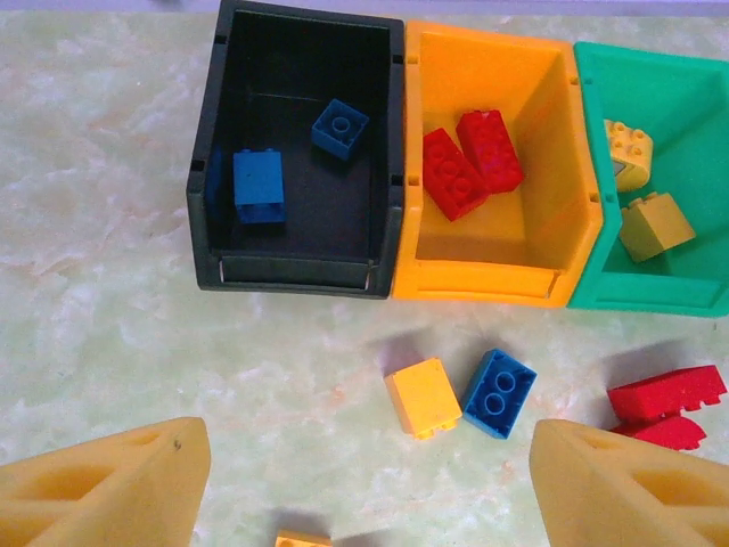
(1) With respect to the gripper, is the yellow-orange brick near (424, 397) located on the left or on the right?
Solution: right
